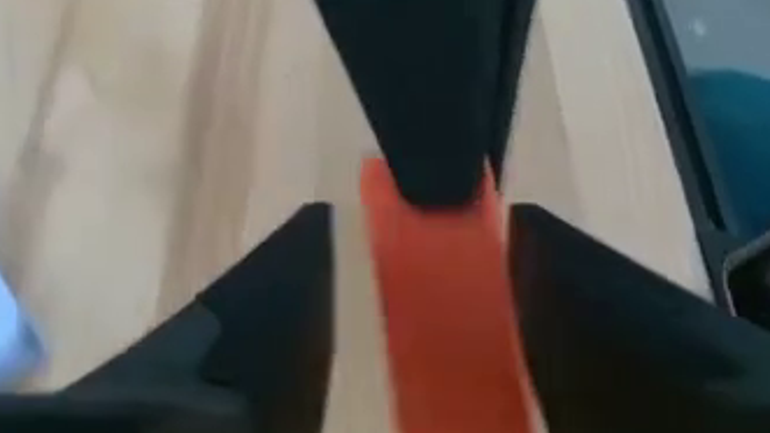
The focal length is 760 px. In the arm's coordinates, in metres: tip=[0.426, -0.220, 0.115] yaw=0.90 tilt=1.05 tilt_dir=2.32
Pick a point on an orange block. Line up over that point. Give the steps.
Orange block: at (457, 366)
Spot straight below the gripper: (419, 250)
Error right in the image ≈ 0.007 m
Error up in the image ≈ -0.015 m
Image right, in the arm's axes = (cos(yaw), sin(yaw)) = (cos(0.90), sin(0.90)) = (0.622, 0.783)
Image up, in the arm's axes = (-sin(yaw), cos(yaw)) = (-0.783, 0.622)
Move = error right * image right + error up * image up = 0.007 * (0.622, 0.783) + (-0.015) * (-0.783, 0.622) = (0.016, -0.004) m
New position = tip + move = (0.426, -0.220) + (0.016, -0.004) = (0.442, -0.224) m
Length of the move = sqrt(0.016^2 + (-0.004)^2) = 0.016 m
Lined up already (within 0.02 m)? 0.016 < 0.02, so yes
